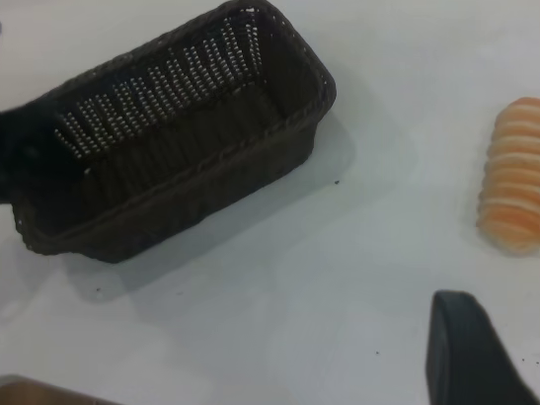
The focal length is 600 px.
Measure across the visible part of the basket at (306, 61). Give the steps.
Physical size ≈ 17.7 cm
Opposite edges: (118, 56), (185, 230)
Size in the image = √((185 - 118)² + (230 - 56)²) = 186 px
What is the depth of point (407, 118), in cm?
60.0
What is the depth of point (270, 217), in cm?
57.2
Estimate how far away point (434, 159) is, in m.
0.56
